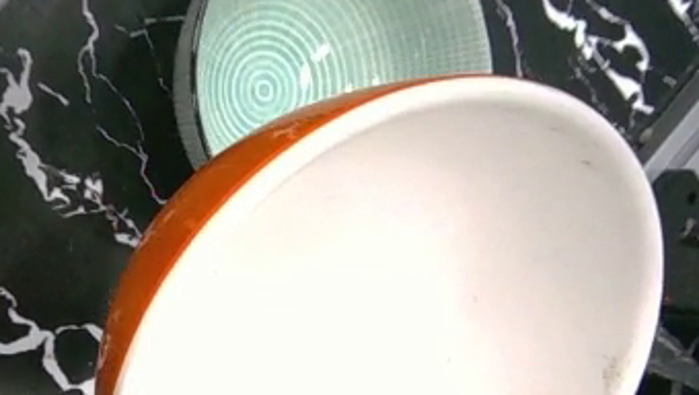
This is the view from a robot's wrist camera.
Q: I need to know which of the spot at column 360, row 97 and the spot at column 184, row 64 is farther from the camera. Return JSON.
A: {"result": "spot at column 184, row 64"}
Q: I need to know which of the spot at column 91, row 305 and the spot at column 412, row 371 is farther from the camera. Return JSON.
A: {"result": "spot at column 91, row 305"}
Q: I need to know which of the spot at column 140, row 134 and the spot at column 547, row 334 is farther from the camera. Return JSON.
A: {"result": "spot at column 140, row 134"}
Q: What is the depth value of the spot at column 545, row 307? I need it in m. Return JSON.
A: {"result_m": 0.194}
